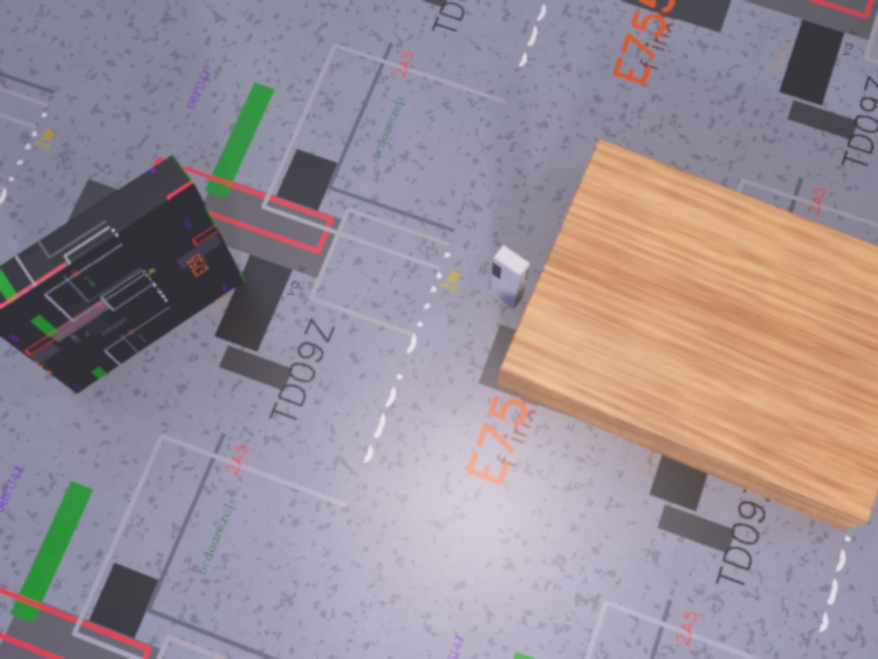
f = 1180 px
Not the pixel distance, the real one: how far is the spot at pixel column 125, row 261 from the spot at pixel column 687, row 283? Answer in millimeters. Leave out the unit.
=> 294
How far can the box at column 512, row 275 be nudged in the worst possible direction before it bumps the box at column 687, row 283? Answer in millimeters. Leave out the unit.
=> 6
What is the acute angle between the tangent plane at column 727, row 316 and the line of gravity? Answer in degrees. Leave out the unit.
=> 90
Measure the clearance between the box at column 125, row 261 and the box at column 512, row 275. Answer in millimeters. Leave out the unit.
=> 141
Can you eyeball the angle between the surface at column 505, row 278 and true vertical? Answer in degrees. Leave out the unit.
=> 0
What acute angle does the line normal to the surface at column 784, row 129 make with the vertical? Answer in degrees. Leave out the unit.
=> 0
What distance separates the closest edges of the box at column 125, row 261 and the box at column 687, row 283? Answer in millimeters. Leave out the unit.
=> 157
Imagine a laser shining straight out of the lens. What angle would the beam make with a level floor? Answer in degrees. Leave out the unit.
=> 74
